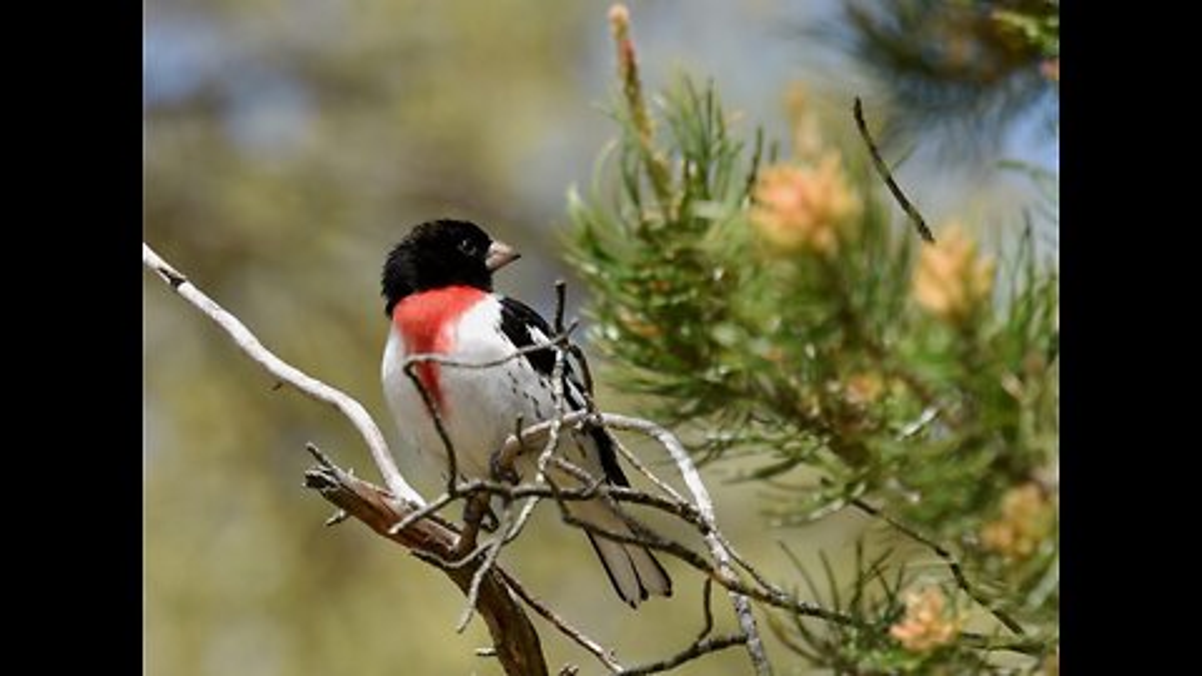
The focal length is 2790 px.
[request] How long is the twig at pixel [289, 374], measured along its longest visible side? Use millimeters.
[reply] My estimate is 136 millimeters.
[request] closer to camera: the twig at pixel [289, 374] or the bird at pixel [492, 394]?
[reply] Pretty sure it's the twig.
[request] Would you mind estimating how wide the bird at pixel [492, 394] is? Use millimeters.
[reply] About 79 millimeters, judging by the image.
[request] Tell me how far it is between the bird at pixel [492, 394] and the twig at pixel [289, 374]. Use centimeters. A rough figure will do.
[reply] About 20 centimeters.
